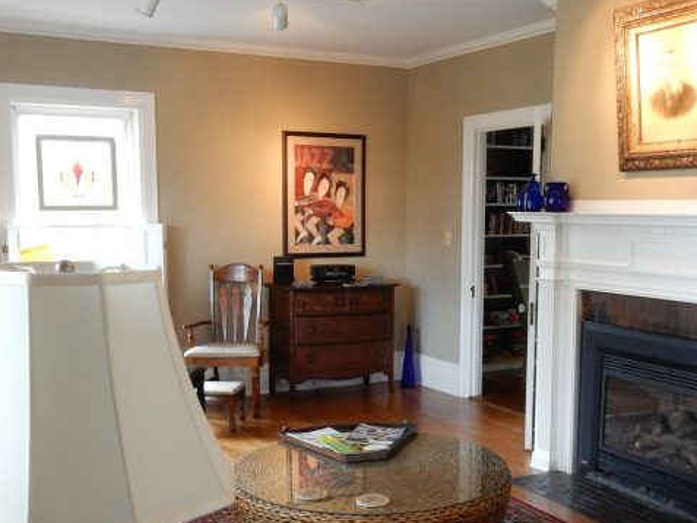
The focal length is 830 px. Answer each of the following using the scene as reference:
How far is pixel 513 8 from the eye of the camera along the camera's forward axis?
4.92 metres

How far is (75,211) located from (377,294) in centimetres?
222

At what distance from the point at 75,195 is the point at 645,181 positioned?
12.7 feet

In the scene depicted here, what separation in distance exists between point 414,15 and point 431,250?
6.48 feet

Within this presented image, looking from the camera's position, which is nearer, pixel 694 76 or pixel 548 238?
pixel 694 76

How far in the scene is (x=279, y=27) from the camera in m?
4.62

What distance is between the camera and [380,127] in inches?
264

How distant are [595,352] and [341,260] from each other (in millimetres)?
2837

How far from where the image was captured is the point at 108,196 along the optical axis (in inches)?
238

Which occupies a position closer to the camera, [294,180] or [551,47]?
[551,47]

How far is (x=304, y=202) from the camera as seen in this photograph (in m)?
6.48

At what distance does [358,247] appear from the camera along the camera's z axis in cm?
668

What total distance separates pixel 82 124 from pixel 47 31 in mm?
640

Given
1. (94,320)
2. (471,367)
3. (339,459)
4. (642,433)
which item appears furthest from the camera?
(471,367)

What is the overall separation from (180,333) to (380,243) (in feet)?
5.75

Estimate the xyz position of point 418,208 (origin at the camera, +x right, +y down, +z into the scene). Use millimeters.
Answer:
(566, -422, 6672)

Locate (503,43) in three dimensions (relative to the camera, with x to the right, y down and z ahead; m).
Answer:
(1.05, -1.46, 5.65)

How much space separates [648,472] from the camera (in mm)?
3882

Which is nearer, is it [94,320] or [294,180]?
[94,320]

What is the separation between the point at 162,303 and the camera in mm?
1127

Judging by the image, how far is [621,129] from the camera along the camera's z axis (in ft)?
13.0

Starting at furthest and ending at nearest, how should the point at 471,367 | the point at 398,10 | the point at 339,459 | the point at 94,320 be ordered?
the point at 471,367, the point at 398,10, the point at 339,459, the point at 94,320

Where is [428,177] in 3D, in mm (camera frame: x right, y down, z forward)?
(634, -653, 6546)
